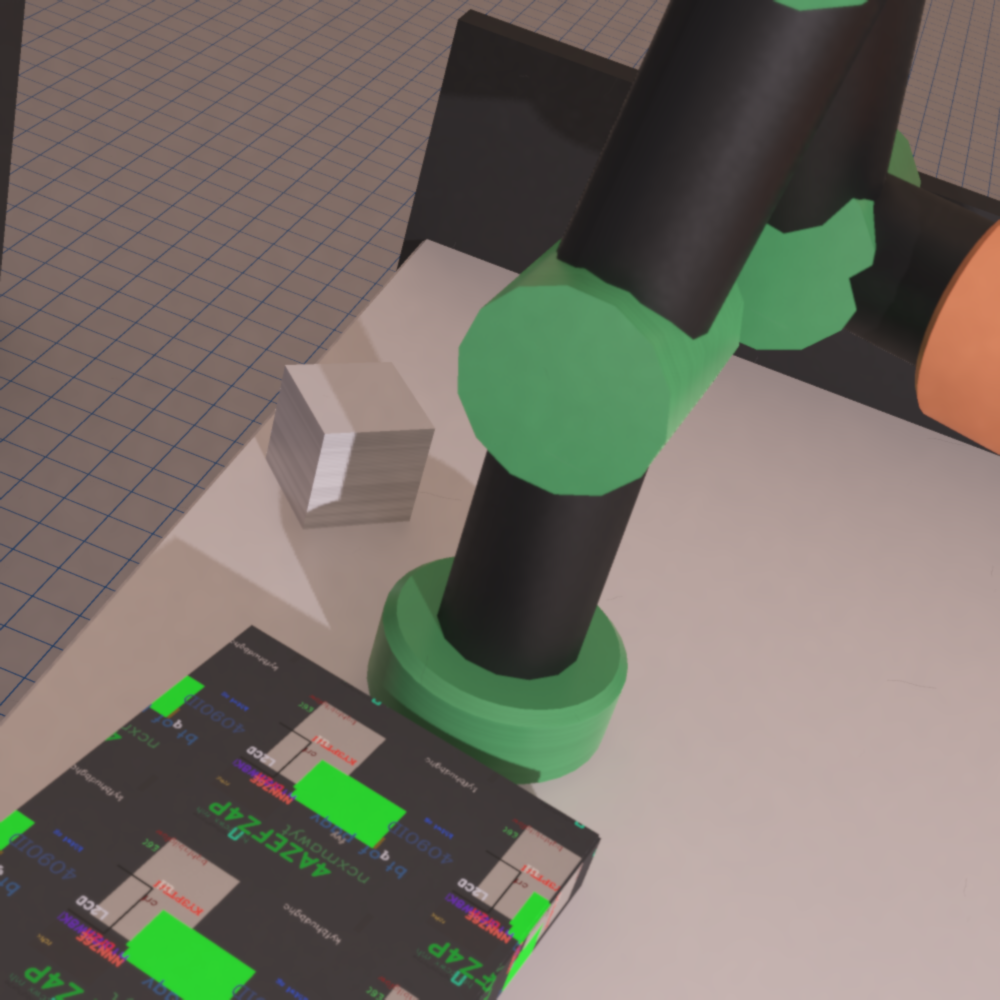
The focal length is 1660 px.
Is point (543, 410) at a shallower depth than point (939, 884)? Yes.
What is the distance between the camera and the block at (348, 444)? 0.63 m or so.
Quick one: depth of point (270, 917)? That's 0.46 m.
Tell me how far into the scene point (679, 386) sits, measured from the camera. 0.47 m from the camera.
What distance is point (308, 885) from the camera at? It's roughly 0.48 m from the lens.
For this image, is point (517, 777) less than 0.91 m away from the camera? Yes.
Tell me the distance between the camera and point (335, 851). Around 0.49 m.
